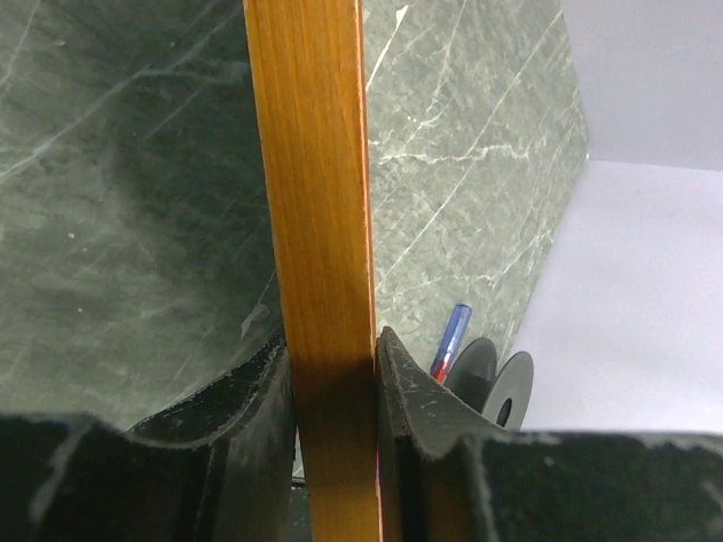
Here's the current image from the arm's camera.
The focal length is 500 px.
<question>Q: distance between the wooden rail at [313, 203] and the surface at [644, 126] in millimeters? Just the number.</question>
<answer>941</answer>
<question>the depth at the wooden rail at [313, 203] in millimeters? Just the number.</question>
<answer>102</answer>
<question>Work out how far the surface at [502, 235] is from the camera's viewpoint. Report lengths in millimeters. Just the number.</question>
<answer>732</answer>
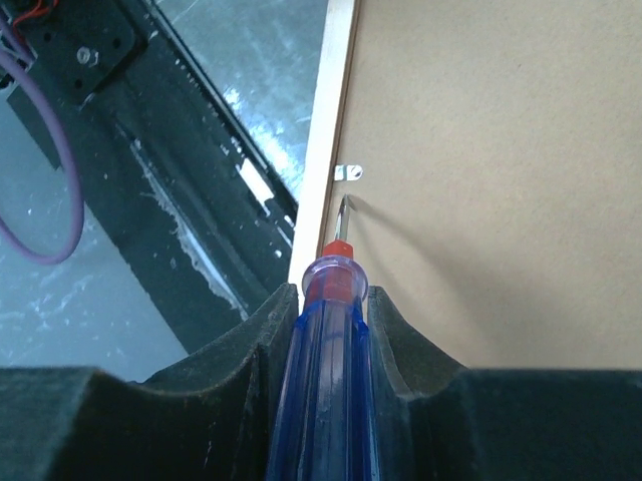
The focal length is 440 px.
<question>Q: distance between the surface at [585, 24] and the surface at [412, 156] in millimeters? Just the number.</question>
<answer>105</answer>
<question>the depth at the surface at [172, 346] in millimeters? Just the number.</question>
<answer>309</answer>
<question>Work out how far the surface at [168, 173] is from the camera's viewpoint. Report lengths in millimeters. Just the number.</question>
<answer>296</answer>
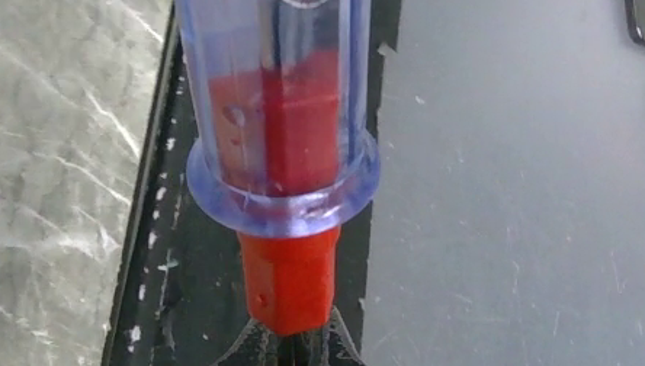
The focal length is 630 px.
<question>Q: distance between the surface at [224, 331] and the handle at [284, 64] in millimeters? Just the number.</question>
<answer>213</answer>
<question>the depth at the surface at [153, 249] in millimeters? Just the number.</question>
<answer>255</answer>
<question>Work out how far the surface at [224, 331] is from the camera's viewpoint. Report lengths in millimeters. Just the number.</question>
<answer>266</answer>
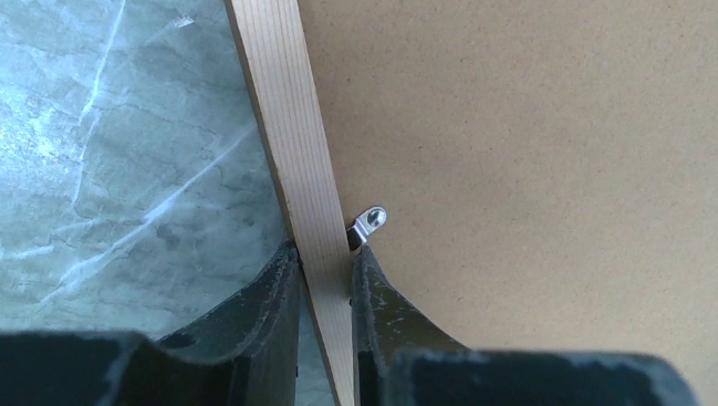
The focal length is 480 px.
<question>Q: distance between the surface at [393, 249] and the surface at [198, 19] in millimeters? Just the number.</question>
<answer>94</answer>
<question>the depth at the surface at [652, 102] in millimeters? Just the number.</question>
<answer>181</answer>
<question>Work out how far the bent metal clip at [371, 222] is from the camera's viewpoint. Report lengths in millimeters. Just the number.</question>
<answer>157</answer>
